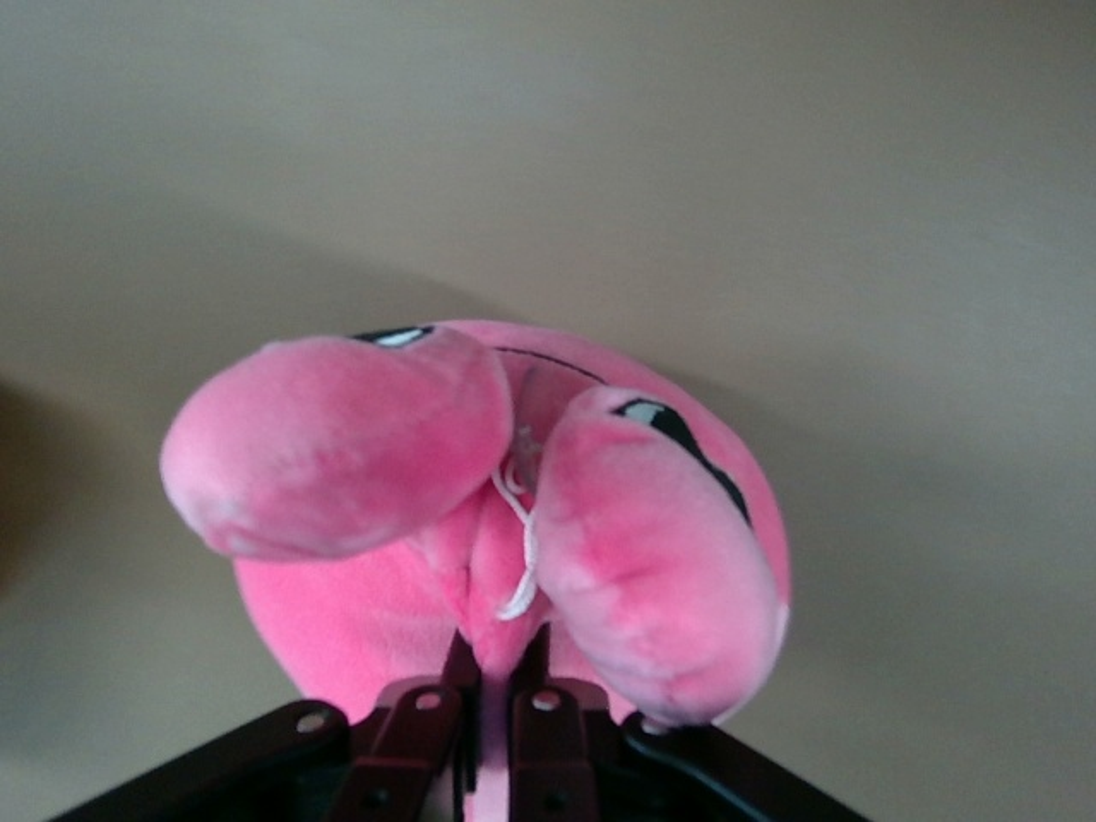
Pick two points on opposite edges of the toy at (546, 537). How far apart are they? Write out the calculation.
Physical size ~ 14.4 cm
Edges: (238, 575), (775, 509)
Size in pixels = sqrt((775 - 238)**2 + (575 - 509)**2) = 541 px
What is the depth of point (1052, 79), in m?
0.25
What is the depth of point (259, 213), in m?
0.30
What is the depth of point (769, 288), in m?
0.29
